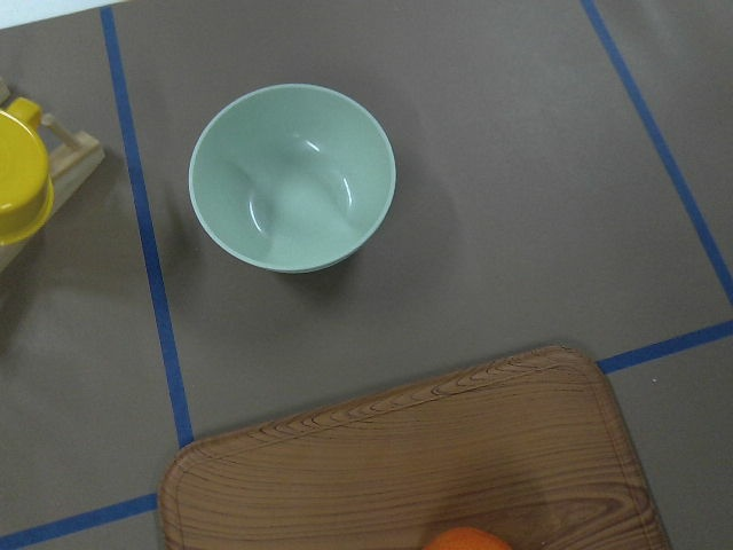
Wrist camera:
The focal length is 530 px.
Question: What is the distance between the camera and the spot at (243, 274)? I need it in mm.
Answer: About 392 millimetres from the camera.

Question: Depth to the spot at (617, 213), please. I need it in mm.
Answer: 401 millimetres, roughly.

Question: Say the depth of the spot at (263, 258). I need it in mm.
Answer: Its depth is about 370 millimetres.

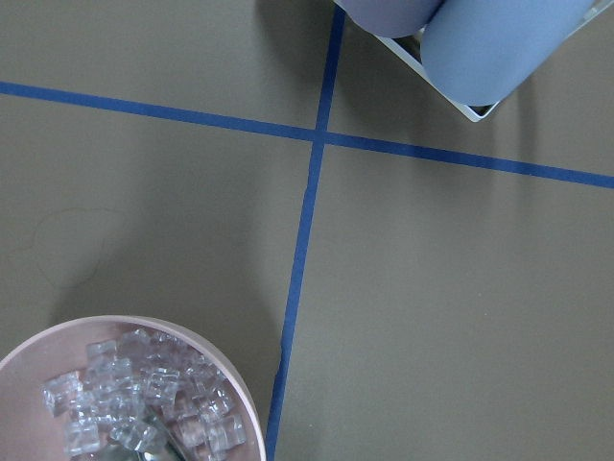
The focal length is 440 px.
Question: What is the distance between the camera and the spot at (87, 335)? I need it in mm.
Answer: About 331 millimetres from the camera.

Question: Depth to the spot at (177, 288), please. I need it in mm.
Answer: 380 millimetres, roughly.

Question: Say the depth of the spot at (228, 71). I need it in mm.
Answer: Its depth is about 379 millimetres.

